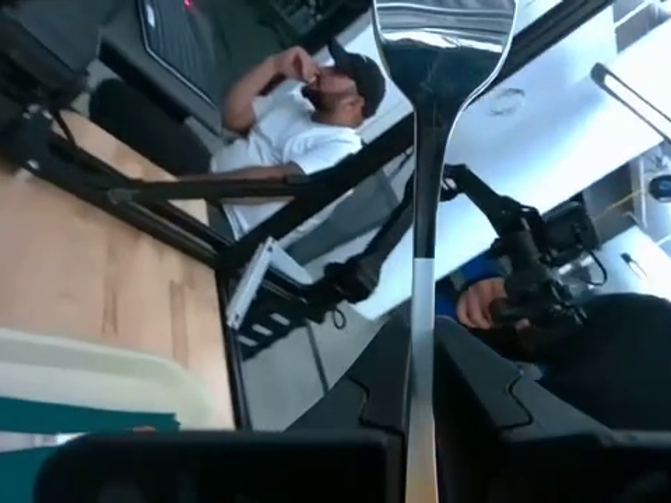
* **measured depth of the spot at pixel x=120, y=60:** 84 centimeters
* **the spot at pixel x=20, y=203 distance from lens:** 52 centimeters
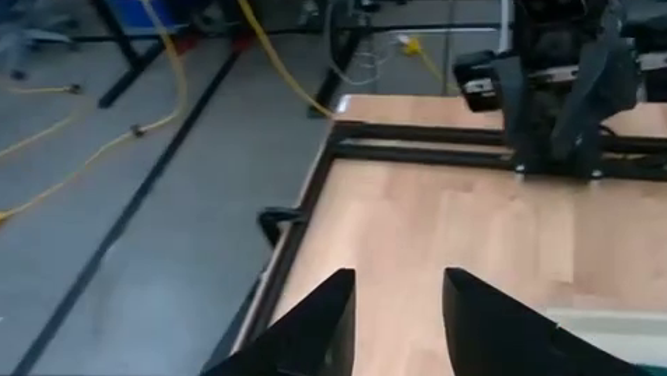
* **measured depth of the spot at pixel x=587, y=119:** 33 centimeters
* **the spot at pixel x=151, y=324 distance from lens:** 172 centimeters
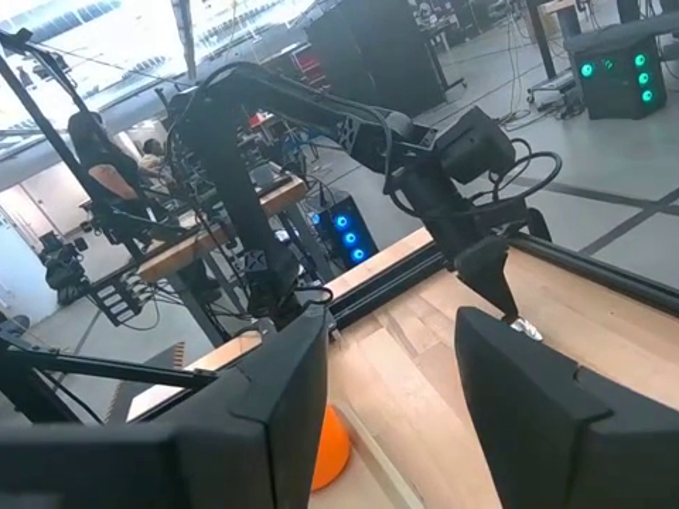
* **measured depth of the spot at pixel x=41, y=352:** 66 centimeters
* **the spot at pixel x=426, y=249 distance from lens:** 82 centimeters
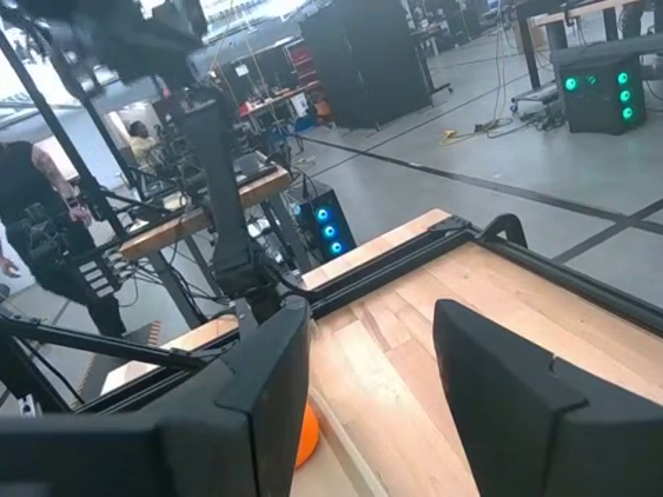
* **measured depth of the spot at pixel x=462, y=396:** 9 centimeters
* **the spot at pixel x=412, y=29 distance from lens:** 523 centimeters
